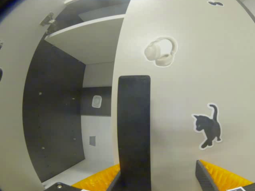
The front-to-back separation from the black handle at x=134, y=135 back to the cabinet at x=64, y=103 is 28 cm.
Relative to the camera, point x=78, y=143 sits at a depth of 43 cm.
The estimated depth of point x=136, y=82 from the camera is 11 cm.
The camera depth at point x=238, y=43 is 12 cm.
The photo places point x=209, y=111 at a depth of 12 cm.
